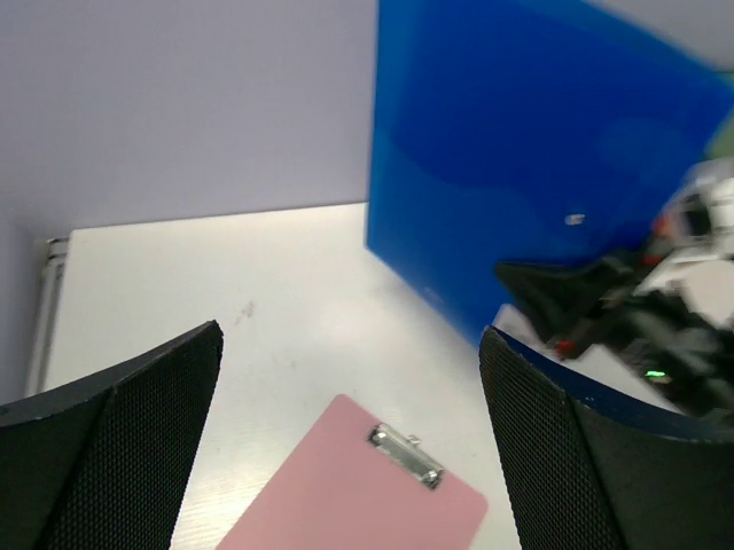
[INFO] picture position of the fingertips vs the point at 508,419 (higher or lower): Higher.
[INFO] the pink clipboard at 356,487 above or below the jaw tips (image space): Below.
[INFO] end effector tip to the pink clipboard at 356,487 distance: 42.4 cm.
